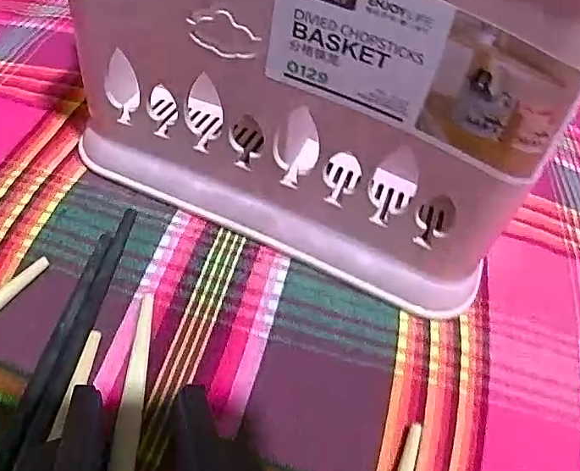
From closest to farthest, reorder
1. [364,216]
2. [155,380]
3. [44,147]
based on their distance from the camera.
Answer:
[155,380] < [364,216] < [44,147]

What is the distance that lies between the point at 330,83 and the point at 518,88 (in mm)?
44

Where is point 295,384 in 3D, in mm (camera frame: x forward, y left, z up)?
(133, -3, -38)

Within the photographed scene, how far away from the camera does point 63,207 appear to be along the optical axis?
6.15 inches

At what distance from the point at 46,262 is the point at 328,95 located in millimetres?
92

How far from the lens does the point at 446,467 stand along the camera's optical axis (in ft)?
0.412

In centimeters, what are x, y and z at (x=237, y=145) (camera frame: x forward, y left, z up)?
(14.7, 1.4, 2.5)

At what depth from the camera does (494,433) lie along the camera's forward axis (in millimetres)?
135

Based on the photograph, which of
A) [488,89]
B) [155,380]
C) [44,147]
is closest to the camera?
[488,89]

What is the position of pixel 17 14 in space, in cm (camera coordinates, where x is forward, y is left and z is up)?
(23.8, 13.9, 12.5)

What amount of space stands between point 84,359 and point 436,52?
113mm

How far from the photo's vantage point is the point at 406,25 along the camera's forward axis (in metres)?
0.103

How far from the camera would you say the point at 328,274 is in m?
0.158

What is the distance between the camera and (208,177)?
15.9 cm

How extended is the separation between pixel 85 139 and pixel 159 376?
9.1 centimetres

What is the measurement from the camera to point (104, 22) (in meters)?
0.130

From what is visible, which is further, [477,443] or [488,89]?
[477,443]

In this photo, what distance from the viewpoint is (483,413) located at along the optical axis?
138 millimetres

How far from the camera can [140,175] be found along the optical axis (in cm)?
16.5

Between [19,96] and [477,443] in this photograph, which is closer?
[477,443]

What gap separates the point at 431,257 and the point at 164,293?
0.252ft

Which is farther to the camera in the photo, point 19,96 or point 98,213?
point 19,96

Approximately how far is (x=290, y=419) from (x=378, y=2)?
99mm
